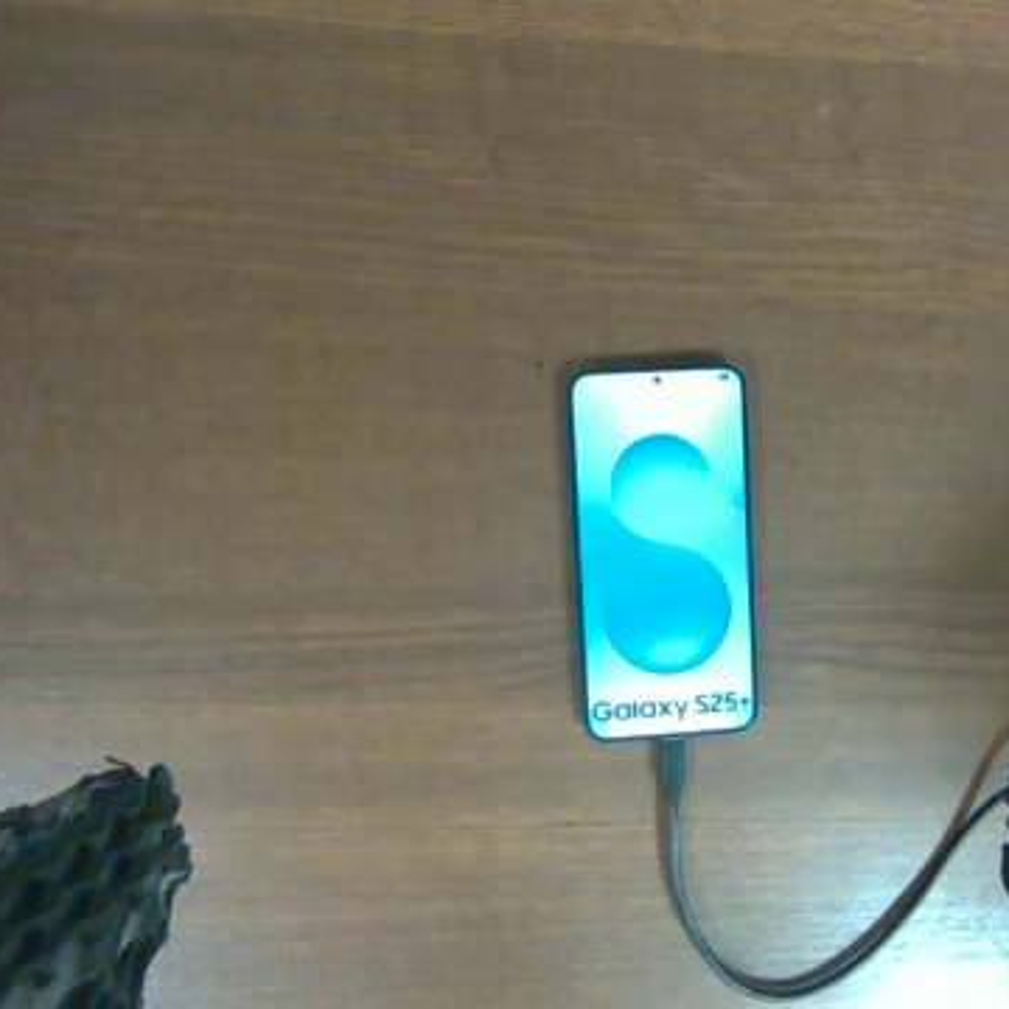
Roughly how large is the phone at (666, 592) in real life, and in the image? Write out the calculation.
Real size ≈ 15.8 cm
Edge pixels: (656, 367), (673, 734)
Size in pixels = √((673 − 656)² + (734 − 367)²) = 367 px
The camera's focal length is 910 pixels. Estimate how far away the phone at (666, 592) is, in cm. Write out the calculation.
Distance = focal length × real size / size in pixels = 910 × 15.8 / 367 = 39.2 cm
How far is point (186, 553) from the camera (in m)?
0.38
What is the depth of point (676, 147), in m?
0.39
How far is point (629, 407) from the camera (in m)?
0.38
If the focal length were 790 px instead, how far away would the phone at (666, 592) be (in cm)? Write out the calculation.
Distance = focal length × real size / size in pixels = 790 × 15.8 / 367 = 34.0 cm
